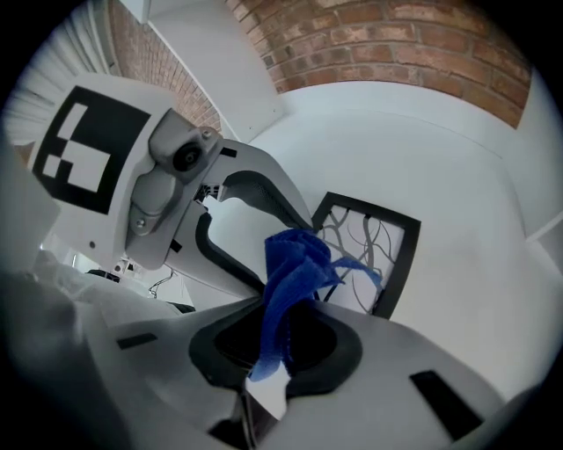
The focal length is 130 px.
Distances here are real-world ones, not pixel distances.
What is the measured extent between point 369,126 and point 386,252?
0.283 metres

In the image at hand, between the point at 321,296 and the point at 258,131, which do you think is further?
the point at 258,131

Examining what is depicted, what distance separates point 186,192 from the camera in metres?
0.075

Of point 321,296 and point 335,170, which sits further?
point 335,170

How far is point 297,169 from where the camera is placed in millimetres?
225

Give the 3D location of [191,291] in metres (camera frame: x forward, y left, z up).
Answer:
(0.202, 0.163, -0.108)

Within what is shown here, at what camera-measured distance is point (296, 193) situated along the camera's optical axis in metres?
0.118

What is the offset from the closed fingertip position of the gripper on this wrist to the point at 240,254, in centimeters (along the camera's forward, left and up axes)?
(8.1, 5.3, 1.9)

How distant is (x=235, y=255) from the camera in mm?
191

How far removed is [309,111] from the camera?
1.156ft

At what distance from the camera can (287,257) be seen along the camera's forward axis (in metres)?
0.096

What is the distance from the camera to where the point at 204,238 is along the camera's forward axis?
0.294ft

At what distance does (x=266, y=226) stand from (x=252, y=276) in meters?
0.095

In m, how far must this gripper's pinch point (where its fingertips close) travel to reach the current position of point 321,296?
0.046

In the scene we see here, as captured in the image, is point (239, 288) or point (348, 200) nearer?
point (239, 288)

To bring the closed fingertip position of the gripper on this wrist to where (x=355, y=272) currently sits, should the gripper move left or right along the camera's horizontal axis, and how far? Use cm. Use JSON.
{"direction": "right", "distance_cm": 7.6}

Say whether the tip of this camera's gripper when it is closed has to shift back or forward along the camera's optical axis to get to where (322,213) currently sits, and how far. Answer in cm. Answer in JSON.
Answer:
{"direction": "forward", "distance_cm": 4.9}

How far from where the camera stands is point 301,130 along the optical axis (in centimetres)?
29.9

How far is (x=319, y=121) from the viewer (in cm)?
29.2

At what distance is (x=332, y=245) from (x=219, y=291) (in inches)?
6.57

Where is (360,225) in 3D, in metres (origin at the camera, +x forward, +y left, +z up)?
(0.130, -0.083, 0.006)

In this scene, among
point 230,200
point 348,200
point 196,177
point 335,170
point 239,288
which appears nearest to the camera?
point 196,177

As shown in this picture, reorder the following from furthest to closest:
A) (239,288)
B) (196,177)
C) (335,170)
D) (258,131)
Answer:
(258,131), (335,170), (239,288), (196,177)

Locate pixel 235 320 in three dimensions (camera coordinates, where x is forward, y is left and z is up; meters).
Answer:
(0.063, 0.025, -0.049)

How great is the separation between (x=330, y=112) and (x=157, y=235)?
477 mm

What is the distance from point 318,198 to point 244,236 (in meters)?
0.122
